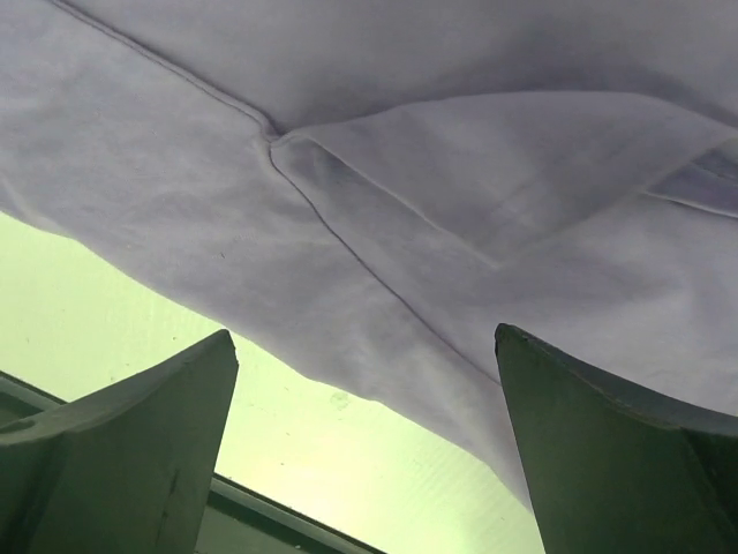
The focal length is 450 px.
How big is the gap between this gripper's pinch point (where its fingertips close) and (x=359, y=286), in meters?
0.049

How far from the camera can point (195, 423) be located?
113 mm

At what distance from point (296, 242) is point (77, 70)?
10.8 cm

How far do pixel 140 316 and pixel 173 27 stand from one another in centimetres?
14.5

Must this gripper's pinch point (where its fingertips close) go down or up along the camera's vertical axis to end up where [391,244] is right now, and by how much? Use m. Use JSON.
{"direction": "up", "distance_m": 0.033}

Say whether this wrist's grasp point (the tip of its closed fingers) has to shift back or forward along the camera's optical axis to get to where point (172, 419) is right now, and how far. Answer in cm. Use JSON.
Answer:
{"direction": "back", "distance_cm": 4.9}

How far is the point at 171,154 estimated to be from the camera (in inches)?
7.23

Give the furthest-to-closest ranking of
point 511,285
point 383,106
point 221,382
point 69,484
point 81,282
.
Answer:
point 81,282 → point 511,285 → point 383,106 → point 221,382 → point 69,484

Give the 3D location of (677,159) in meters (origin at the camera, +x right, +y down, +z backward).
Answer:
(0.101, -0.041, -0.146)

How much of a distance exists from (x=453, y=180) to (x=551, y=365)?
8.3 centimetres

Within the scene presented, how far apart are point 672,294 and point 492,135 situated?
3.62 inches

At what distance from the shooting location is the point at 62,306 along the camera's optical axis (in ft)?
0.809

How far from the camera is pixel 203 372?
11.9 cm

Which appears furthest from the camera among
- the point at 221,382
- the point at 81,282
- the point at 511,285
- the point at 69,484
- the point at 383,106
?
the point at 81,282

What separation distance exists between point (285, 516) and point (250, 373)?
12.6 cm

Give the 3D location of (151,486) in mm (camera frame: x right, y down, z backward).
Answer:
(-45, 41, -91)

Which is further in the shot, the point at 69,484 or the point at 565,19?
the point at 565,19

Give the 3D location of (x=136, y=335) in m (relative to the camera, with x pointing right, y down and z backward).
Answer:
(-0.129, 0.029, -0.247)

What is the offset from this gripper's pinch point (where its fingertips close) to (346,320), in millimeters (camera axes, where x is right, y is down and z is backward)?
(-9, -1, -56)

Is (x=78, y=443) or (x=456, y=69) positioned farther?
(x=456, y=69)

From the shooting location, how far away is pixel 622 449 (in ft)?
0.251

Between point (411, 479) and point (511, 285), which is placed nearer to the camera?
point (511, 285)

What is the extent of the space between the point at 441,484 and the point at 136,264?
19.8 centimetres

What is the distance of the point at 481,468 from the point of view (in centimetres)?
23.9

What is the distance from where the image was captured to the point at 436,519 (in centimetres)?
26.8

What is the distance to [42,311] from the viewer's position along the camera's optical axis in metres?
0.253

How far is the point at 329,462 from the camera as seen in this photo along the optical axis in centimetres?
26.3
